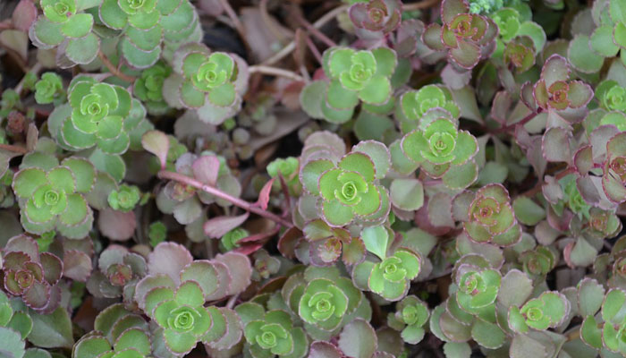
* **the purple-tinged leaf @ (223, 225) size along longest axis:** 18 millimetres
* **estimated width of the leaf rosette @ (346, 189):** 32 millimetres
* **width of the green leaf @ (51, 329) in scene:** 15 millimetres
